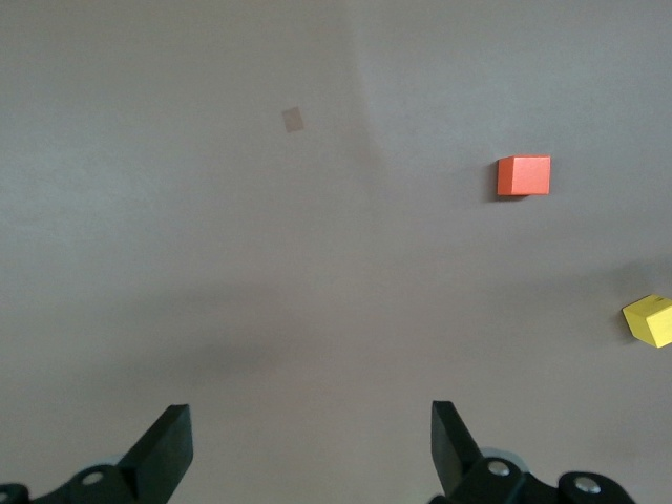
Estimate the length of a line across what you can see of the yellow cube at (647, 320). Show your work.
Physical span ≈ 6.6 cm
Edges: (647, 296), (647, 342)
Span in pixels = 342 - 296 = 46 px
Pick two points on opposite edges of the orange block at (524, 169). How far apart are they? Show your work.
Physical span ≈ 5.0 cm
Edges: (524, 154), (524, 194)
Span in pixels = 194 - 154 = 40 px
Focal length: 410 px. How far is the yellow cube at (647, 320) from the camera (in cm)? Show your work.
Distance = focal length * physical span / span in pixels = 410 * 6.6 / 46 = 58.8 cm
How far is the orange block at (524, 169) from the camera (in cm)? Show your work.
Distance = focal length * physical span / span in pixels = 410 * 5.0 / 40 = 51.2 cm
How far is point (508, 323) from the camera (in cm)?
59.1
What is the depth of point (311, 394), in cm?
60.2
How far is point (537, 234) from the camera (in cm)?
57.1
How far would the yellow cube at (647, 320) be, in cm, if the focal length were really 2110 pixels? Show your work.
Distance = focal length * physical span / span in pixels = 2110 * 6.6 / 46 = 302.7 cm
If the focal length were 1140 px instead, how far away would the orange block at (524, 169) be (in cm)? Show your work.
Distance = focal length * physical span / span in pixels = 1140 * 5.0 / 40 = 142.5 cm
